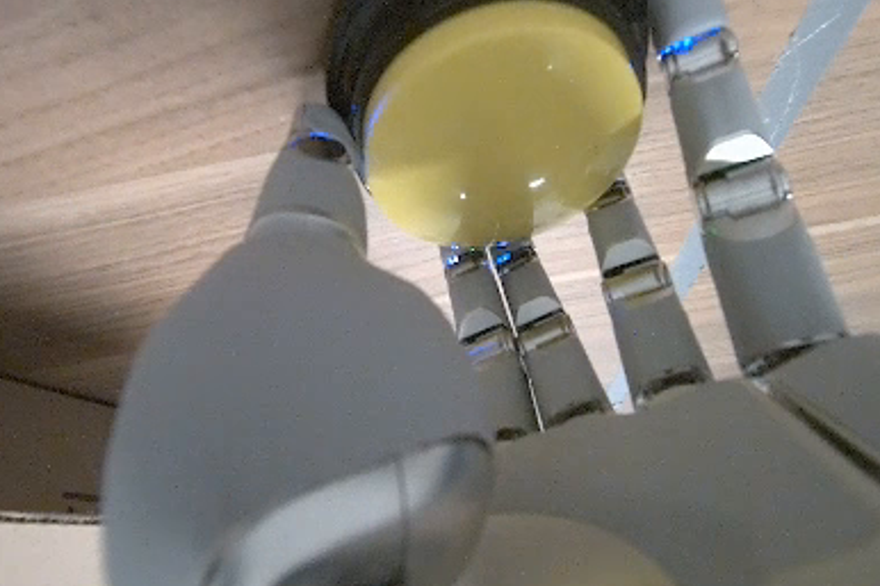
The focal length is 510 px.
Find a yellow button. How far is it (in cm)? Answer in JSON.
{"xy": [504, 106], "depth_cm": 11.3}
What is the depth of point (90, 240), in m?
0.180
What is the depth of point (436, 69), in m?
0.105
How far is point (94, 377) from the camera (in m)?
0.267
